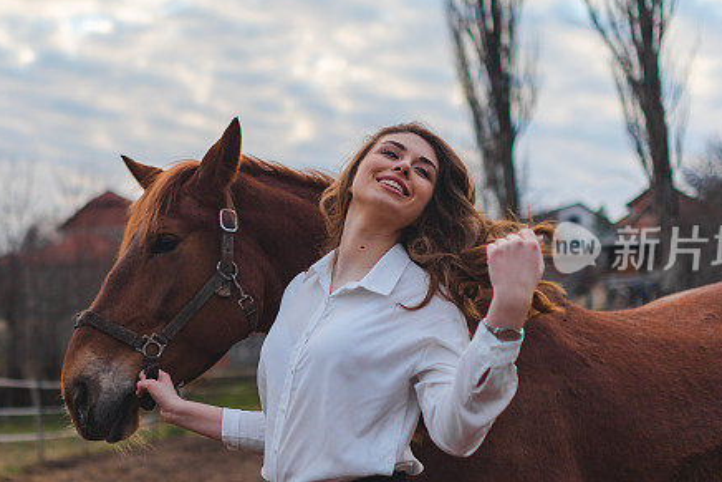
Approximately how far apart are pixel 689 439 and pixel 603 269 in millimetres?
16457

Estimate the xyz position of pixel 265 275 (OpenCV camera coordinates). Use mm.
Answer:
(-219, 80, 1967)

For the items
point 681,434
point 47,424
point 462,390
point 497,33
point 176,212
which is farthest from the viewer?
point 47,424

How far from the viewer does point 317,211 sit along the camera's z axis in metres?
2.04

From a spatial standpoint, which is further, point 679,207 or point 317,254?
point 679,207

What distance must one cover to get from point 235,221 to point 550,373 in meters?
0.80

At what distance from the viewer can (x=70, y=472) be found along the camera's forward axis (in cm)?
1056

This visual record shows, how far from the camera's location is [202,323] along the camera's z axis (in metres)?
1.84

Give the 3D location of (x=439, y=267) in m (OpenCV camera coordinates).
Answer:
(0.13, 0.05, 1.53)

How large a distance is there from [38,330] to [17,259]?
1.67 m

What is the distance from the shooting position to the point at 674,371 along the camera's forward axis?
7.63ft

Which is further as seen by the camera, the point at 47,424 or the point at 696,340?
the point at 47,424

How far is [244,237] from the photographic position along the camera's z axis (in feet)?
6.39

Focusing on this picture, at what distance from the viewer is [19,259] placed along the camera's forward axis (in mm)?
17520

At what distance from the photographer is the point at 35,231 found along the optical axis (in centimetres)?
1835

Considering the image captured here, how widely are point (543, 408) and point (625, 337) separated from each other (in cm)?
49

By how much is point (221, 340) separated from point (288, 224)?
32cm

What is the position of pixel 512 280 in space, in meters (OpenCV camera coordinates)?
(0.21, 0.06, 1.25)

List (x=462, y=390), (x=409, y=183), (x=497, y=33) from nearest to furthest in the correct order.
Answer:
(x=462, y=390) → (x=409, y=183) → (x=497, y=33)

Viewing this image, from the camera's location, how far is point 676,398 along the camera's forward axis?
7.44 ft

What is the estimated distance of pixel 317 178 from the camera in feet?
7.07

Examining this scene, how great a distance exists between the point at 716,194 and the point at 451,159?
14.3 meters

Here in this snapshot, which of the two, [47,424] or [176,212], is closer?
[176,212]
